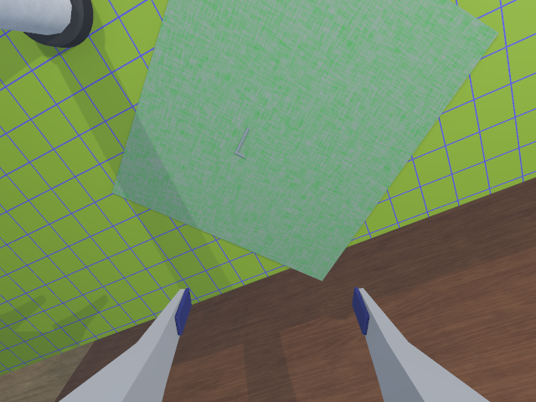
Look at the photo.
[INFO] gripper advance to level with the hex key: 30.0 cm
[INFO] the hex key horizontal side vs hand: left
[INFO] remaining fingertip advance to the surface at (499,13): 30.2 cm
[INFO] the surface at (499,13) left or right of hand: right
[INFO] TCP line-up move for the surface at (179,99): left by 12.2 cm, up by 6.4 cm
